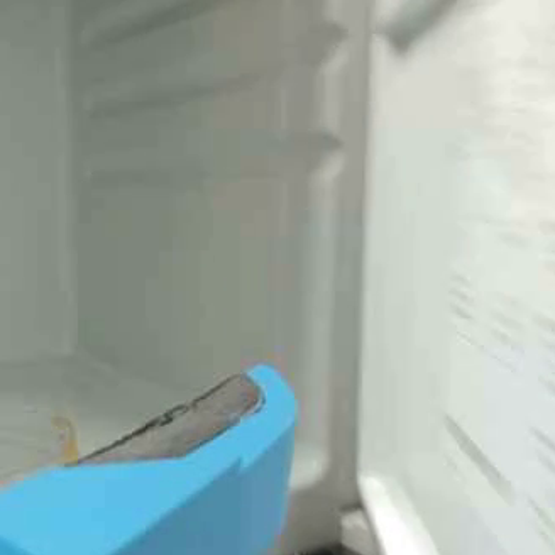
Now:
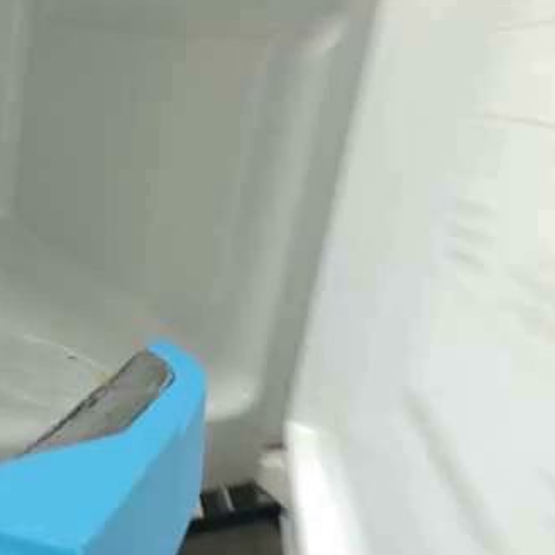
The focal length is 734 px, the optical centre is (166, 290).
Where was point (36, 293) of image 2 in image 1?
[117, 411]
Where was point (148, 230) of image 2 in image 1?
[206, 341]
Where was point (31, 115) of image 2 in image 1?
[85, 262]
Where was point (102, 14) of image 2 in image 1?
[138, 173]
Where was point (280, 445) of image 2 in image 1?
[356, 505]
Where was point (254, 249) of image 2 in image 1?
[302, 340]
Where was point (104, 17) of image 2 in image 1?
[139, 175]
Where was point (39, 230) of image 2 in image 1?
[106, 358]
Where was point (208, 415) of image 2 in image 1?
[290, 486]
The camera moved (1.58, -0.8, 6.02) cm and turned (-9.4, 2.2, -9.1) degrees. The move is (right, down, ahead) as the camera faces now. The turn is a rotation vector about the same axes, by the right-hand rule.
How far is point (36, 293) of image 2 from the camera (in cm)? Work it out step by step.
Match in image 1: (117, 411)
Lens distortion: small
With the camera's turn undone = (117, 411) rotated by (9.4, -2.2, 9.1) degrees = (81, 279)
Disparity in x = 81 - 36 = 45 px
Pixels from centre = 81 - 166 = -85 px
Depth = (focal length * move right - pixels from centre * move ahead) / disparity = (734 * 1.58 - (-85) * 6.02) / 45 = (1159.72 - (-511.7)) / 45 = 1671.42 / 45 = 37.1 cm
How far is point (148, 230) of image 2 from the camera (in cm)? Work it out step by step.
Match in image 1: (206, 341)
Lens distortion: small
With the camera's turn undone = (206, 341) rotated by (9.4, -2.2, 9.1) degrees = (179, 224)
Disparity in x = 179 - 148 = 31 px
Pixels from centre = 179 - 166 = 13 px
Depth = (focal length * move right - pixels from centre * move ahead) / disparity = (734 * 1.58 - 13 * 6.02) / 31 = (1159.72 - 78.26) / 31 = 1081.46 / 31 = 34.9 cm
